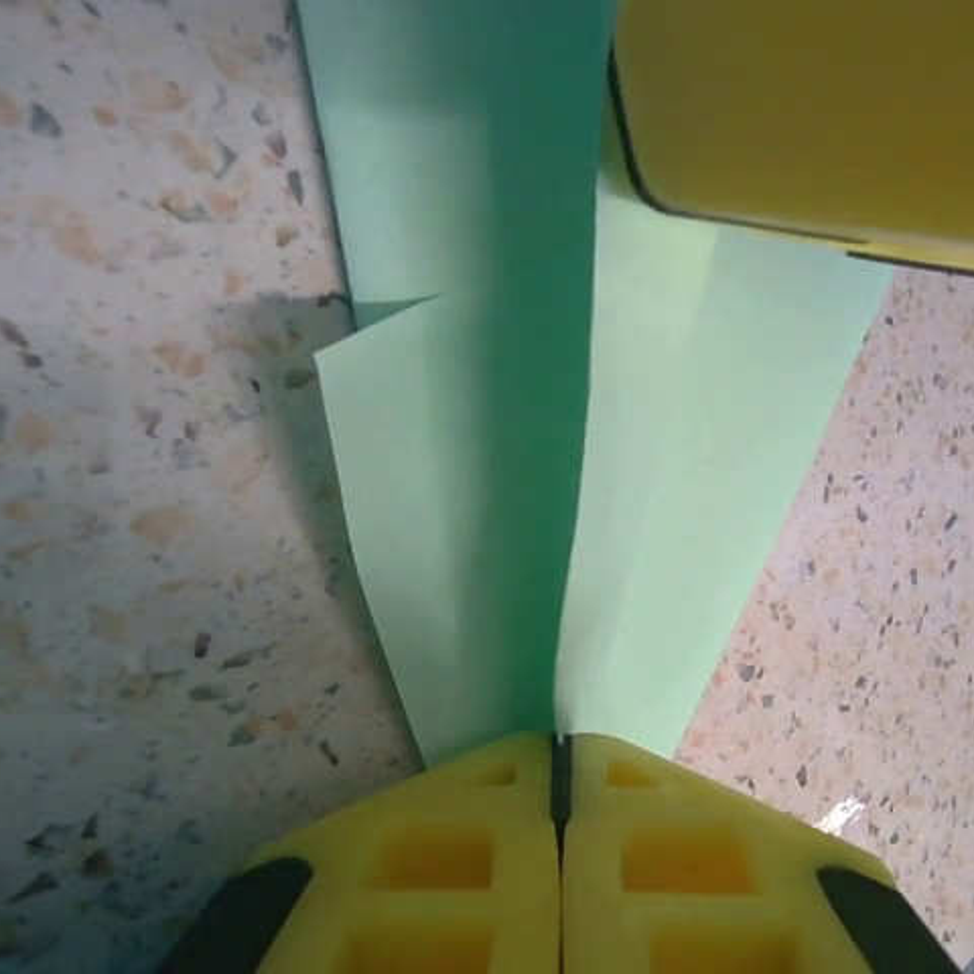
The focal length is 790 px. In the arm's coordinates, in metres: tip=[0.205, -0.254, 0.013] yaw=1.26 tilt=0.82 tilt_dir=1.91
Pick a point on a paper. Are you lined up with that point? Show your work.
Paper: at (459, 110)
Where the gripper would land if lowered straight down: (537, 764)
Offset right in the picture ≈ -0.015 m
Offset up in the picture ≈ 0.073 m
Picture right, in the arm's axes = (cos(yaw), sin(yaw)) = (cos(1.26), sin(1.26)) = (0.306, 0.952)
Picture up, in the arm's axes = (-sin(yaw), cos(yaw)) = (-0.952, 0.306)
Move = offset right · picture right + offset up · picture up = -0.015 · (0.306, 0.952) + 0.073 · (-0.952, 0.306) = (-0.074, 0.008) m
Target = tip + move = (0.205, -0.254) + (-0.074, 0.008) = (0.131, -0.246) m
Distance to move = √((-0.074)² + 0.008²) = 0.074 m
Lined up (within 0.02 m)? 0.074 ≥ 0.02, so no
